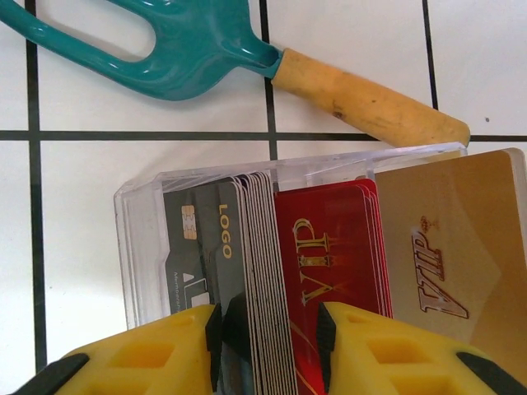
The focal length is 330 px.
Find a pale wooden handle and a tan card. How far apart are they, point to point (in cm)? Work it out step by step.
Pale wooden handle: at (380, 111), depth ≈ 14.9 cm
Tan card: at (450, 217), depth ≈ 9.5 cm
Offset in the image plane ≈ 4.6 cm
Depth offset = 14.9 - 9.5 = 5.4 cm
Straight-line distance = √(offset in the image plane² + depth offset²) = √(4.6² + 5.4²) = 7.1 cm
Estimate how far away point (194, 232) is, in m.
0.107
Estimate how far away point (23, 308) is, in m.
0.123
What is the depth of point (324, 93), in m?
0.147
